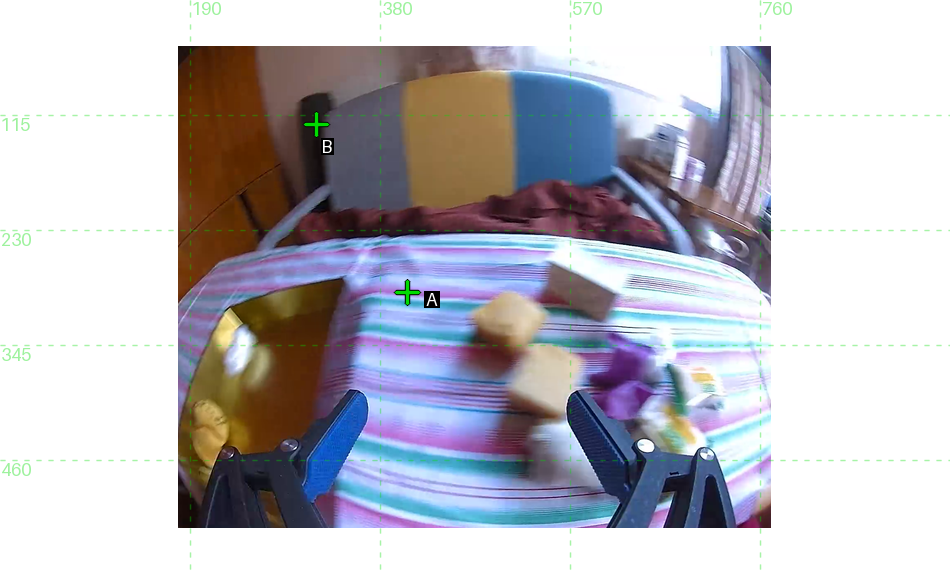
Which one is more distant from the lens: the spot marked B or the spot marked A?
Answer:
spot marked B
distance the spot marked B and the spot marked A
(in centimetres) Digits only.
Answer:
107.8
